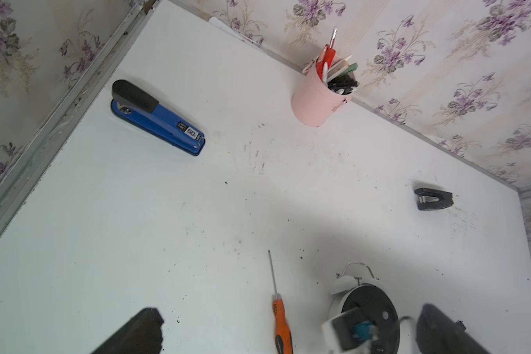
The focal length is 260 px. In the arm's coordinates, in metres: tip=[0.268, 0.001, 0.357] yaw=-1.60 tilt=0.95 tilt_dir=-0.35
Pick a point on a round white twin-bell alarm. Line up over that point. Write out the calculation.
Round white twin-bell alarm: pixel (382, 304)
Where the gripper would land: (194, 299)
Error right in the picture ≈ 0.301 m
Error up in the picture ≈ -0.008 m
Picture right, in the arm's axes = (cos(yaw), sin(yaw)) = (cos(-1.60), sin(-1.60)) = (-0.029, -1.000)
Picture up, in the arm's axes = (-sin(yaw), cos(yaw)) = (1.000, -0.029)
Move = error right · picture right + error up · picture up = 0.301 · (-0.029, -1.000) + (-0.008) · (1.000, -0.029) = (-0.017, -0.301) m
Target = tip + move = (0.268, 0.001) + (-0.017, -0.301) = (0.251, -0.300) m
Distance to move = √((-0.017)² + (-0.301)²) = 0.301 m
Lined up before the move (within 0.02 m)? 0.301 ≥ 0.02, so no
